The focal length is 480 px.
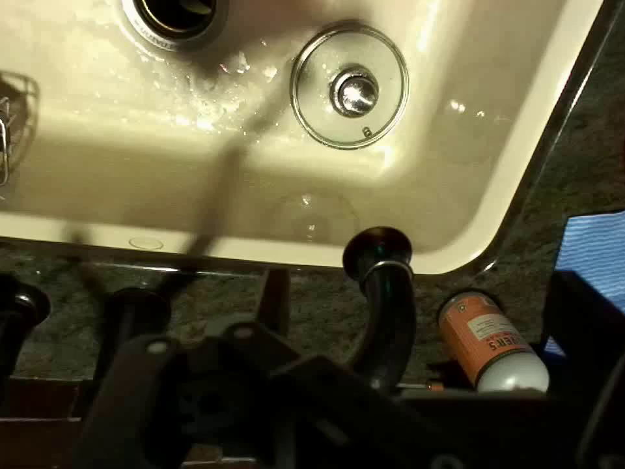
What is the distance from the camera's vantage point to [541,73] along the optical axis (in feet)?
1.550

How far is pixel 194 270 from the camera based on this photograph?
448mm

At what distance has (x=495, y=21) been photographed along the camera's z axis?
525 mm

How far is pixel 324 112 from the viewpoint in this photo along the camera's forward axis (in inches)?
24.05

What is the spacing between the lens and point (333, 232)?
1.852ft

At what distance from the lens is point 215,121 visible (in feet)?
1.974

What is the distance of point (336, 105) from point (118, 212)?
286 mm

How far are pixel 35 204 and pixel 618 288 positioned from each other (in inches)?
27.03

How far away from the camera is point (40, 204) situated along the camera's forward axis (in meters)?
0.447

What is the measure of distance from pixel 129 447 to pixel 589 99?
0.547 metres

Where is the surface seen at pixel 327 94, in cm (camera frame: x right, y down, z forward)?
(1.9, -17.6, 60.1)

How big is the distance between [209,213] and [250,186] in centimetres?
9.4

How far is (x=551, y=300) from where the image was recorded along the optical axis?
0.515 ft

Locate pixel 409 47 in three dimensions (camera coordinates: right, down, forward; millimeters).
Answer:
(121, -233, 595)

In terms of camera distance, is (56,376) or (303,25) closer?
(56,376)

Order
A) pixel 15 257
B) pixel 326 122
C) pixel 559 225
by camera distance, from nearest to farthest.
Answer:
pixel 15 257 → pixel 559 225 → pixel 326 122

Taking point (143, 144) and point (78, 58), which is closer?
point (78, 58)

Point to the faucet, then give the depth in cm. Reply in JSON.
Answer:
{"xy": [390, 312], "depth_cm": 18.5}
